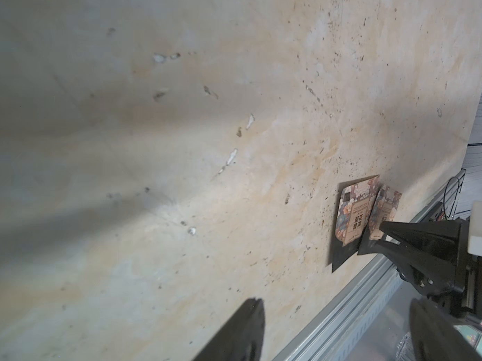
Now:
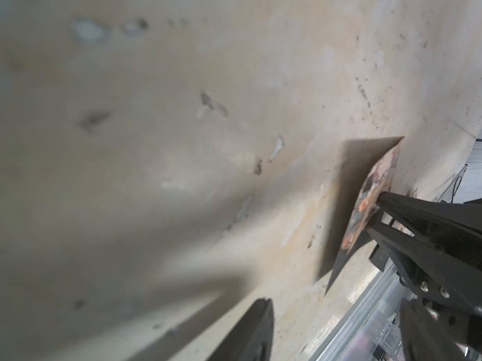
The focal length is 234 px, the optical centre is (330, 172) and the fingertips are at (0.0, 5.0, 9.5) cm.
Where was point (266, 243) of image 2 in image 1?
[249, 188]
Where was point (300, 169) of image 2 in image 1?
[269, 138]
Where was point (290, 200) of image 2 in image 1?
[264, 160]
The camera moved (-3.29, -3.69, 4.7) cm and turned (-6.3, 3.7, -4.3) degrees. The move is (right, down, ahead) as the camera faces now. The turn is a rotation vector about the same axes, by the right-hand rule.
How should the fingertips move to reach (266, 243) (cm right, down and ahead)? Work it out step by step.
Match in image 1: (249, 188)
Lens distortion: small
Corrected for the turn = (249, 188) rotated by (6.3, -3.7, 4.3) degrees = (232, 155)
Parallax in y = 155 − 243 = -88 px
Pixels from centre = 155 − 172 = -17 px
Depth = (focal length × move down − pixels from centre × move ahead) ÷ parallax = (234 × (-3.69) − (-17) × 4.7) ÷ (-88) = (-863.46 − (-79.9)) ÷ (-88) = -783.56 ÷ (-88) = 8.9 cm
Right of the camera ≈ -2.5 cm
Down from the camera ≈ 2.5 cm
Offset = (right, down, depth) − fingertips = (-2.5, 2.5, 8.9) − (0.0, 5.0, 9.5) = (-2.5, -2.5, -0.6) cm
Is that point where the fingertips would close? no
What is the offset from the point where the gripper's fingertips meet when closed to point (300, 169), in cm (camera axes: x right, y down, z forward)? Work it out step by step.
Match in image 1: (269, 138)
Lens distortion: small
Corrected for the turn = (269, 138) rotated by (6.3, -3.7, 4.3) degrees = (255, 105)
Parallax in y = 105 − 169 = -64 px
Pixels from centre = 105 − 172 = -67 px
Depth = (focal length × move down − pixels from centre × move ahead) ÷ parallax = (234 × (-3.69) − (-67) × 4.7) ÷ (-64) = (-863.46 − (-314.9)) ÷ (-64) = -548.56 ÷ (-64) = 8.6 cm
Right of the camera = (x − centre x) × depth ÷ focal length = (300 − 330) × 8.6 ÷ 234 = -1.1 cm
Down from the camera = (y − centre y) × depth ÷ focal length = (169 − 172) × 8.6 ÷ 234 = -0.1 cm
Offset = (right, down, depth) − fingertips = (-1.1, -0.1, 8.6) − (0.0, 5.0, 9.5) = (-1.1, -5.1, -0.9) cm
Is that point where the fingertips would close? no
